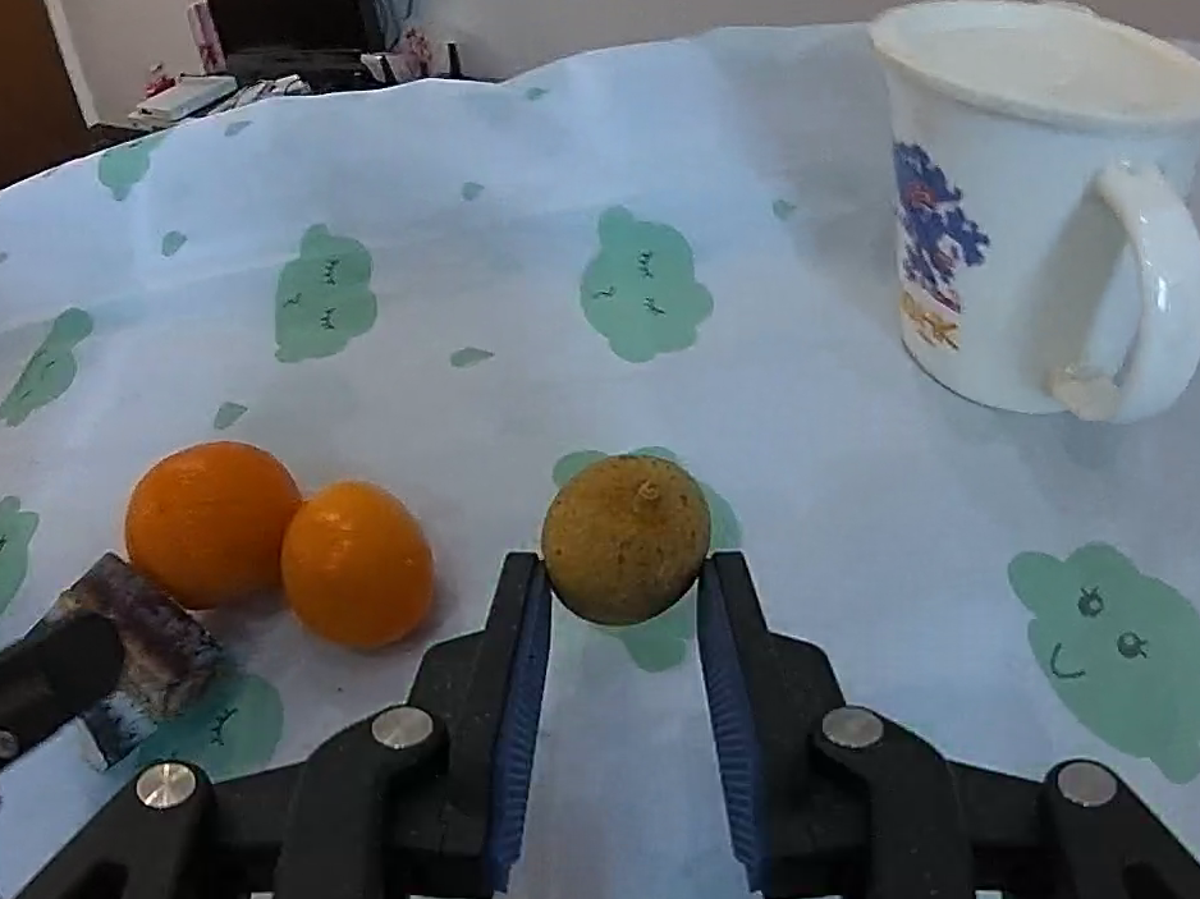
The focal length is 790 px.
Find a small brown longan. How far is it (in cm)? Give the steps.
Pixel: (626, 539)
Endpoints: (625, 454), (625, 625)
Apparent size = 625 - 454 = 171 px
Physical size ~ 2.6 cm
Depth = focal length * physical size / apparent size = 790 * 2.6 / 171 = 12.0 cm
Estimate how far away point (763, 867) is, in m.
0.065
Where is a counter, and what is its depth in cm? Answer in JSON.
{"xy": [865, 517], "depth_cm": 18.3}
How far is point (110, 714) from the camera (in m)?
0.133
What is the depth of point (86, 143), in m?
3.479
